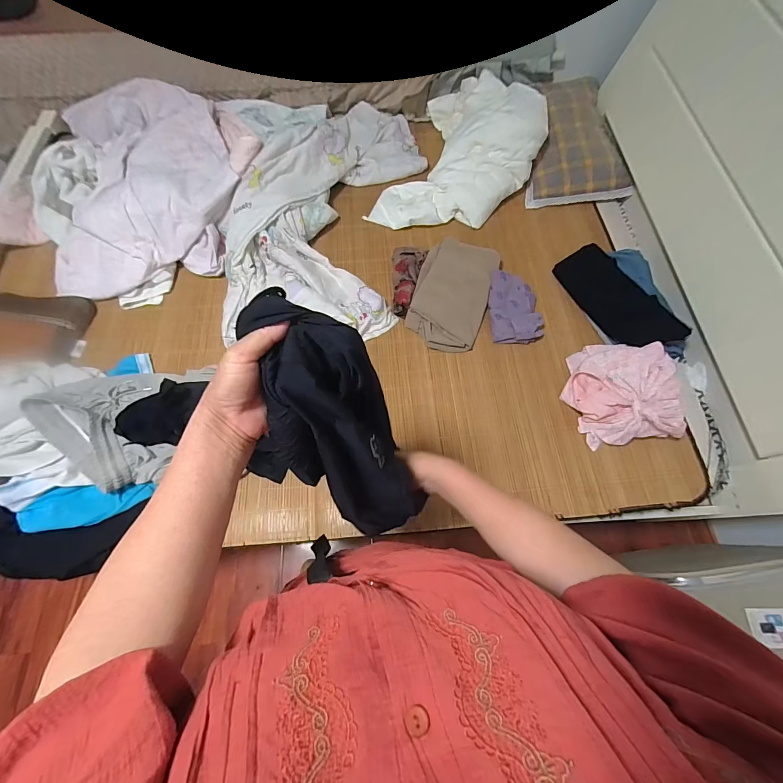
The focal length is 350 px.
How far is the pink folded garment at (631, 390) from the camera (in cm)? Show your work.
Opposite edges: (560, 396), (681, 396)
Physical size ≈ 30.4 cm
Size in the image = 681 − 560 = 121 px
Depth = focal length × physical size / size in the image = 350 × 30.4 / 121 = 87.9 cm
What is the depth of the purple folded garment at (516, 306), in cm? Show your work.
Opposite edges: (501, 269), (501, 344)
Physical size ≈ 21.7 cm
Size in the image = 344 − 269 = 75 px
Depth = focal length × physical size / size in the image = 350 × 21.7 / 75 = 101.3 cm
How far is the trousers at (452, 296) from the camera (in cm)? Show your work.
Opposite edges: (467, 243), (433, 349)
Physical size ≈ 31.8 cm
Size in the image = √((467 − 433)² + (349 − 243)²) = 111 px
Depth = focal length × physical size / size in the image = 350 × 31.8 / 111 = 100.3 cm
